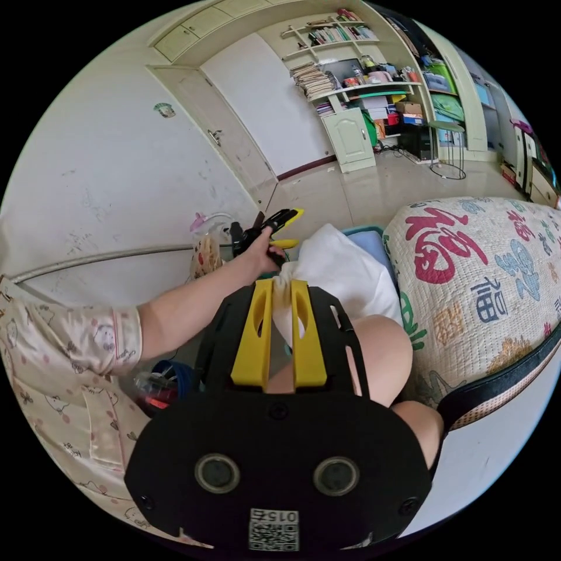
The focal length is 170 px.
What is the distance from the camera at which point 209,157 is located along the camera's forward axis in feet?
4.53

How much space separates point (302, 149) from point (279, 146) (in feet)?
1.43

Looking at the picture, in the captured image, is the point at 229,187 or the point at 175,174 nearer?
the point at 175,174

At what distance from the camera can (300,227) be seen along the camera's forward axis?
170.0 centimetres

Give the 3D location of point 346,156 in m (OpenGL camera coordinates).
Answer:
(0.917, 1.832, -1.774)

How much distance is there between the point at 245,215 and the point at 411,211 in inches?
72.61

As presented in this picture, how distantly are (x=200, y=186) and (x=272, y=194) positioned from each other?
1684mm

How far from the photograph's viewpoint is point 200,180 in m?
1.28

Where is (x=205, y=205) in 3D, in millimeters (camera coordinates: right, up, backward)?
(-692, 768, -1341)

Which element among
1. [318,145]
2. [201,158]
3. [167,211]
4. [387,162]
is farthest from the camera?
[318,145]

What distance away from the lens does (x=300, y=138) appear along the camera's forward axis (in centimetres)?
216.5

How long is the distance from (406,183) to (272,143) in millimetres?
2342

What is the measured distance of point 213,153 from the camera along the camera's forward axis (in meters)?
1.43

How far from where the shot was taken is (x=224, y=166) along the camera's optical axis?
1600 mm

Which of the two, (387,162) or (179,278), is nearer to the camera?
(179,278)

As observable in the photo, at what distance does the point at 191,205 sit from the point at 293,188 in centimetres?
183.6

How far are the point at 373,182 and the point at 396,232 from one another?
5.807 feet

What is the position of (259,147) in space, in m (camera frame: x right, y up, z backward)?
(-0.381, 2.585, -2.401)

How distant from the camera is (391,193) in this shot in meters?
1.31

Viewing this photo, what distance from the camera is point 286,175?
286.4 cm

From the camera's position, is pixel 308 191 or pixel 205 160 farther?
pixel 308 191

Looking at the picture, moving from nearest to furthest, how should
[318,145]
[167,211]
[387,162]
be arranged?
[167,211], [387,162], [318,145]

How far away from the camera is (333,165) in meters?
2.29
